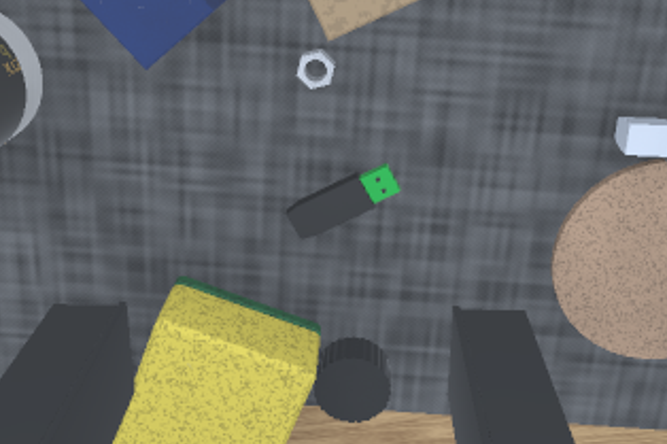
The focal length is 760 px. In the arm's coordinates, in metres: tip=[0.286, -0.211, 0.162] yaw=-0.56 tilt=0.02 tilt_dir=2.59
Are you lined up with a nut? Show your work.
Nut: pixel (315, 79)
Spot straight below the gripper: (340, 67)
Error right in the image ≈ -0.010 m
Error up in the image ≈ -0.004 m
Image right, in the arm's axes = (cos(yaw), sin(yaw)) = (cos(-0.56), sin(-0.56)) = (0.847, -0.531)
Image up, in the arm's axes = (-sin(yaw), cos(yaw)) = (0.531, 0.847)
Move = error right · image right + error up · image up = -0.010 · (0.847, -0.531) + (-0.004) · (0.531, 0.847) = (-0.011, 0.002) m
Target = tip + move = (0.286, -0.211) + (-0.011, 0.002) = (0.275, -0.209) m
Length of the move = √((-0.011)² + 0.002²) = 0.011 m
Lined up (within 0.02 m)? 0.011 < 0.02, so yes
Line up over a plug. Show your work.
Plug: pixel (340, 200)
Spot straight below the gripper: (340, 67)
Error right in the image ≈ 0.001 m
Error up in the image ≈ -0.052 m
Image right, in the arm's axes = (cos(yaw), sin(yaw)) = (cos(-0.56), sin(-0.56)) = (0.847, -0.531)
Image up, in the arm's axes = (-sin(yaw), cos(yaw)) = (0.531, 0.847)
Move = error right · image right + error up · image up = 0.001 · (0.847, -0.531) + (-0.052) · (0.531, 0.847) = (-0.027, -0.045) m
Target = tip + move = (0.286, -0.211) + (-0.027, -0.045) = (0.259, -0.256) m
Length of the move = √((-0.027)² + (-0.045)²) = 0.052 m
Lined up before the move (within 0.02 m)? 0.052 ≥ 0.02, so no
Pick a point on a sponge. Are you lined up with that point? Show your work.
Sponge: pixel (209, 413)
Spot straight below the gripper: (340, 67)
Error right in the image ≈ -0.050 m
Error up in the image ≈ -0.133 m
Image right, in the arm's axes = (cos(yaw), sin(yaw)) = (cos(-0.56), sin(-0.56)) = (0.847, -0.531)
Image up, in the arm's axes = (-sin(yaw), cos(yaw)) = (0.531, 0.847)
Move = error right · image right + error up · image up = -0.050 · (0.847, -0.531) + (-0.133) · (0.531, 0.847) = (-0.113, -0.086) m
Target = tip + move = (0.286, -0.211) + (-0.113, -0.086) = (0.173, -0.297) m
Length of the move = √((-0.113)² + (-0.086)²) = 0.142 m
Lined up (within 0.02 m)? 0.142 ≥ 0.02, so no
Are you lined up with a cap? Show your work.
Cap: pixel (353, 381)
Spot straight below the gripper: (340, 67)
Error right in the image ≈ 0.007 m
Error up in the image ≈ -0.131 m
Image right, in the arm's axes = (cos(yaw), sin(yaw)) = (cos(-0.56), sin(-0.56)) = (0.847, -0.531)
Image up, in the arm's axes = (-sin(yaw), cos(yaw)) = (0.531, 0.847)
Move = error right · image right + error up · image up = 0.007 · (0.847, -0.531) + (-0.131) · (0.531, 0.847) = (-0.064, -0.115) m
Target = tip + move = (0.286, -0.211) + (-0.064, -0.115) = (0.222, -0.326) m
Length of the move = √((-0.064)² + (-0.115)²) = 0.132 m
Lined up (within 0.02 m)? 0.132 ≥ 0.02, so no
